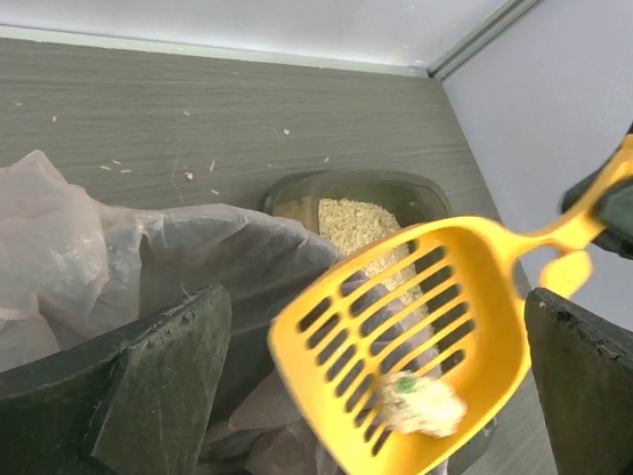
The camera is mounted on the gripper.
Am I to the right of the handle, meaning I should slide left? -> No
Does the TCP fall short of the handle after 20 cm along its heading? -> No
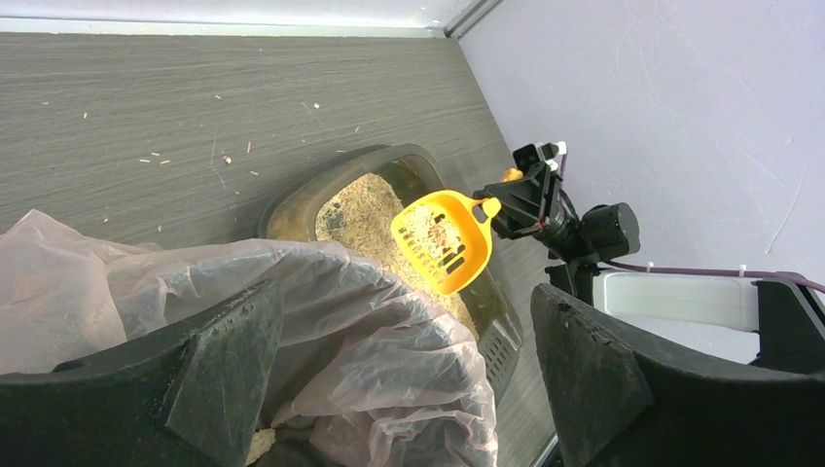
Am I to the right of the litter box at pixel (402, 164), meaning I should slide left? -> Yes
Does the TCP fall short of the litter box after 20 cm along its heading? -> Yes
